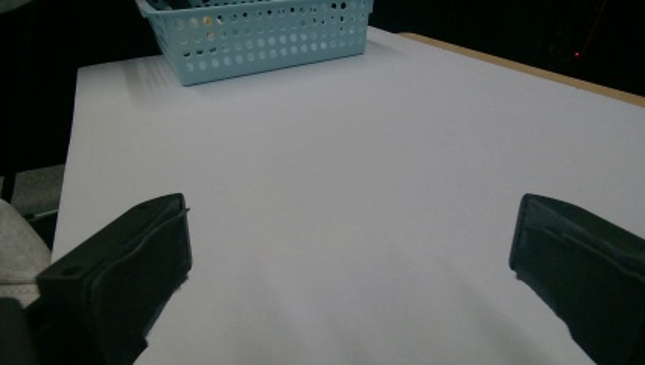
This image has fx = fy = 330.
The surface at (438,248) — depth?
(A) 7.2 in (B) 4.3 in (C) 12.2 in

A

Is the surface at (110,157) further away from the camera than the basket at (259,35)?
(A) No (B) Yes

A

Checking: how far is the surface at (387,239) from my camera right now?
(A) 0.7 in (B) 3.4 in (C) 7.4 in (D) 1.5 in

C

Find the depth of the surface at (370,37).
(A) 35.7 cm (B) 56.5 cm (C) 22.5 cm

B

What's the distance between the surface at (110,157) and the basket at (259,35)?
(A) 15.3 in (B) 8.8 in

B

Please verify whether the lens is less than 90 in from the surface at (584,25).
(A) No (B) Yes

B

